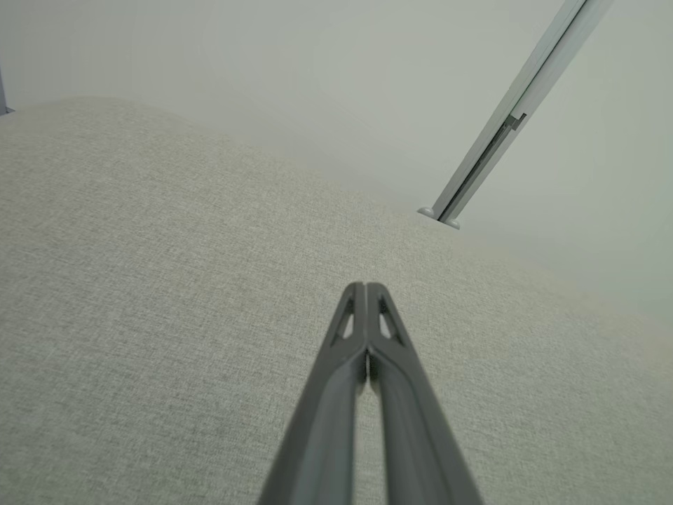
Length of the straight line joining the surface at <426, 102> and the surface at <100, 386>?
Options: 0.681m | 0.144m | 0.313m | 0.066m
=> 0.681m
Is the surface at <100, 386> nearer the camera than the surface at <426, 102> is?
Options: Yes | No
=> Yes
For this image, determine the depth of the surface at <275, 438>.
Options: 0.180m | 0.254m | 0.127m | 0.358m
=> 0.180m
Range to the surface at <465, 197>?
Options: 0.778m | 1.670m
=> 0.778m
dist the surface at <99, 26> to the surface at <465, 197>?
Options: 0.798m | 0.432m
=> 0.798m
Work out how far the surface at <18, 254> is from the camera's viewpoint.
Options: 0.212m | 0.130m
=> 0.212m
